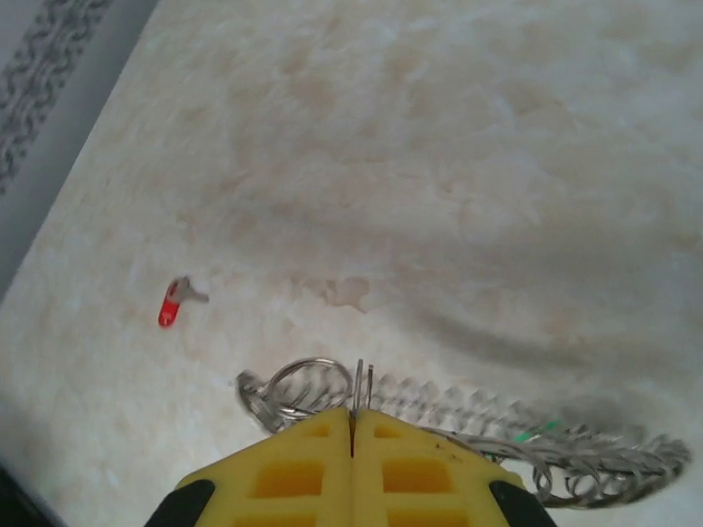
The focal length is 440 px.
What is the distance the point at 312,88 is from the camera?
1.455ft

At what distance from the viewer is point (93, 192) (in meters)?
0.577

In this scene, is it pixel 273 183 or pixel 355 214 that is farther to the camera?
pixel 273 183

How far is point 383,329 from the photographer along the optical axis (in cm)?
31.7

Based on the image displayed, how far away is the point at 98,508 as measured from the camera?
0.383 meters

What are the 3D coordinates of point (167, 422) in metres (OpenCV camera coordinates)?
(-0.161, 0.140, 0.380)

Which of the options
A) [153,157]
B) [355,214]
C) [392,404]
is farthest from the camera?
[153,157]

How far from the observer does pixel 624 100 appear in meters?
0.294

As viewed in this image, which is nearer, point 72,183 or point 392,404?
point 392,404

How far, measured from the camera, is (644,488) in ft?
0.721

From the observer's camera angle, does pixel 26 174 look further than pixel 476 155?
Yes

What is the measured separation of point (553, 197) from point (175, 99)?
478 mm

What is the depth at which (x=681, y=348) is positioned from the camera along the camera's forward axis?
0.233 m

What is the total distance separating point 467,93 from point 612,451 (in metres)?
0.273

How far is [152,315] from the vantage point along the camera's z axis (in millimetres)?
438

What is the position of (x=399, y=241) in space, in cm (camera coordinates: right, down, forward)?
(3.7, -1.7, 33.6)

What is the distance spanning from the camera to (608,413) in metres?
0.238

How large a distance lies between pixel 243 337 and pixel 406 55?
0.292 meters

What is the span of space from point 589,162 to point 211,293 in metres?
0.328

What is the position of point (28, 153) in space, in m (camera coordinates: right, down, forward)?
(-0.473, -0.161, 0.635)

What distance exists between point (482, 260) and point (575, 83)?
14.7 centimetres

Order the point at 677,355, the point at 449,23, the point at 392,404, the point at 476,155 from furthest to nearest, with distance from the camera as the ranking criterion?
the point at 449,23, the point at 476,155, the point at 392,404, the point at 677,355

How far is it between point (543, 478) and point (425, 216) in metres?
0.188
